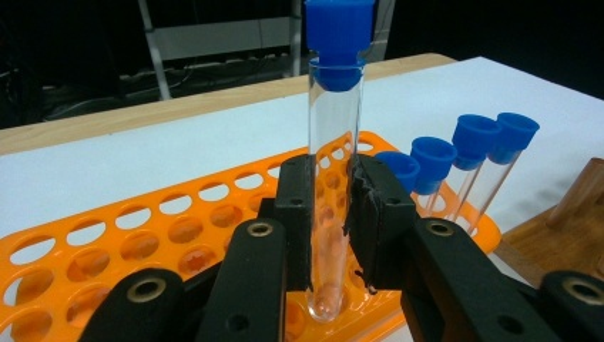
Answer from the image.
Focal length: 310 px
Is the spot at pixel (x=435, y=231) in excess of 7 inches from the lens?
No.
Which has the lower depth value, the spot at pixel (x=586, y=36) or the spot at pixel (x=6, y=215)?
The spot at pixel (x=6, y=215).
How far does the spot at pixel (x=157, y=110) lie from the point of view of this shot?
15.5 inches.
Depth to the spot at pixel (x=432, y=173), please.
4.6 inches.
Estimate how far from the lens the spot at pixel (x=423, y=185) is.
4.8 inches.
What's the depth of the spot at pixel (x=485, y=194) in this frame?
6.1 inches.
